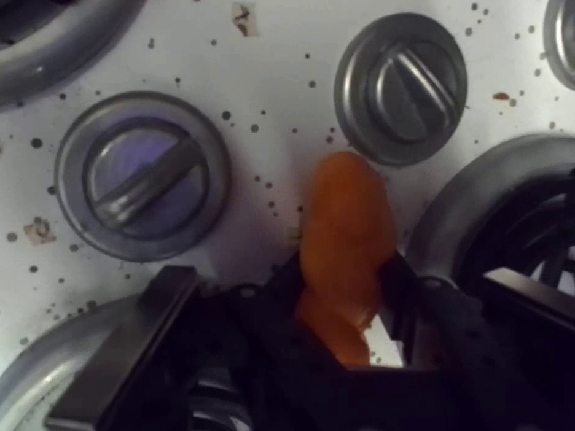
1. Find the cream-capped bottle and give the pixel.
I'd need a view that shows the cream-capped bottle, and this one doesn't.
